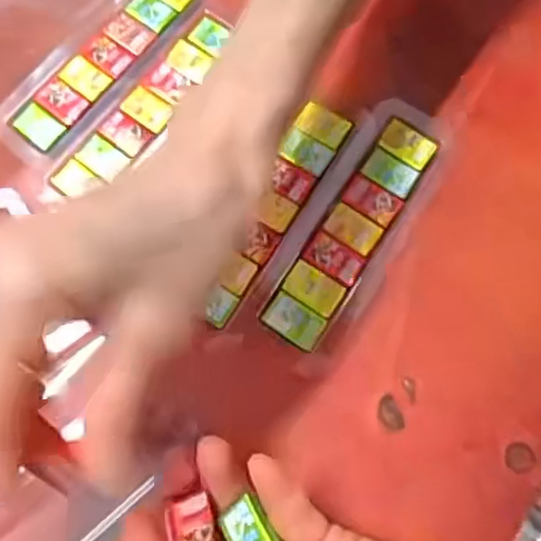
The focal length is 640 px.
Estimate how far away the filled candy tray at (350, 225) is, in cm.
30.2
